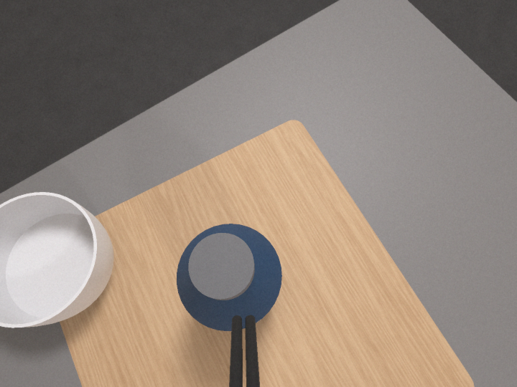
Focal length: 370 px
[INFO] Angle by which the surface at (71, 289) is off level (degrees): 0°
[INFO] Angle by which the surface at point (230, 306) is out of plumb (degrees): 32°
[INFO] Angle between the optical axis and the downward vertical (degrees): 19°
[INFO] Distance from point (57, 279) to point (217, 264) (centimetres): 20 cm
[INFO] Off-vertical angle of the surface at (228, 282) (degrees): 90°
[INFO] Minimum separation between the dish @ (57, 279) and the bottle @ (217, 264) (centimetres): 7 cm
